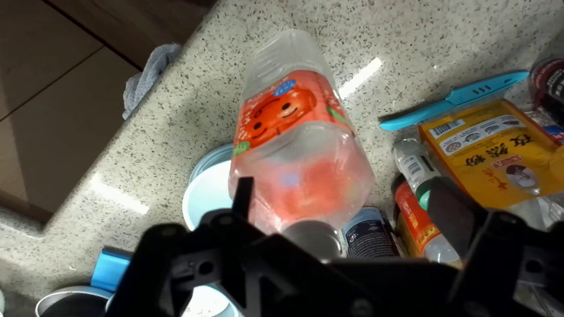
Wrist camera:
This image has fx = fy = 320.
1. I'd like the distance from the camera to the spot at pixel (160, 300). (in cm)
8.0cm
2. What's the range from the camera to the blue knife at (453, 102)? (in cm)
44.1cm
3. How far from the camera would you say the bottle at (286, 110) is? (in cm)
21.2cm
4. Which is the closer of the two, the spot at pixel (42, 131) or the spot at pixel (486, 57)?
the spot at pixel (486, 57)
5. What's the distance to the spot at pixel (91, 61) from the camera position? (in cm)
100.4cm
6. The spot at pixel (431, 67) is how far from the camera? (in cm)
41.7cm
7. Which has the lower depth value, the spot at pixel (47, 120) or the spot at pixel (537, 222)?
the spot at pixel (537, 222)
